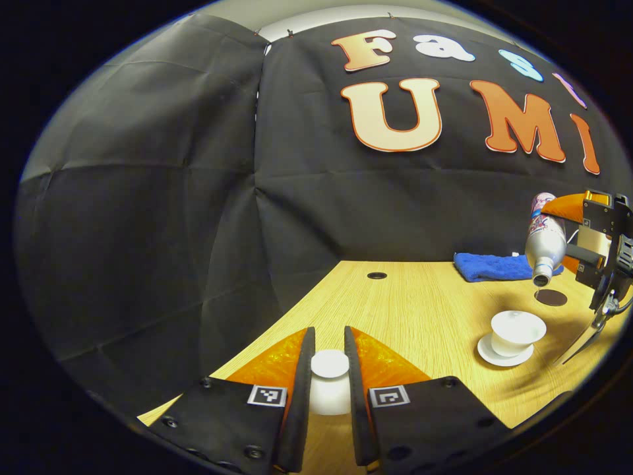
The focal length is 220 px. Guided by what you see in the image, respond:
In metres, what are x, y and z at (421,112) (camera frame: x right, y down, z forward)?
(0.312, -0.435, 0.474)

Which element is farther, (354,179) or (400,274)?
(354,179)

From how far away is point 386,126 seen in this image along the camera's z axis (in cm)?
53.6

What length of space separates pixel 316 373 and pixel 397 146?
2.100 feet

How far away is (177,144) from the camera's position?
37.7 cm

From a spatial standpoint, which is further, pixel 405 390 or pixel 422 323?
pixel 422 323

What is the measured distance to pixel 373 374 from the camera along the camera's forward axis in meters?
0.08

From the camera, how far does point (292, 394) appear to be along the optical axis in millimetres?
66

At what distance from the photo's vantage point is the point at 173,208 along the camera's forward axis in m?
0.39

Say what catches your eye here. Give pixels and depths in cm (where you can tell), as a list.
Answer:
- white teacup lid (330,371): 8.8 cm
- open white teacup (515,331)
- table (424,311): 32.0 cm
- coaster (550,297)
- folded blue cloth (492,266): 39.8 cm
- silver water bottle (545,241)

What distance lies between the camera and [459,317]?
270 mm

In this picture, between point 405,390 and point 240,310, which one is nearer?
point 405,390

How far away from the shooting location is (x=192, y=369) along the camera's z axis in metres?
0.37

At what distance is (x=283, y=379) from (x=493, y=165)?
28.47 inches

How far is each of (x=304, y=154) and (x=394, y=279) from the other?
50.0cm

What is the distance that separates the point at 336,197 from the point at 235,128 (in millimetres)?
412

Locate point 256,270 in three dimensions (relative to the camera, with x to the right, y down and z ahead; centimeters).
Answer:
(-19.7, 12.2, 65.9)

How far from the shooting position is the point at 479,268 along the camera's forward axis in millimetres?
413
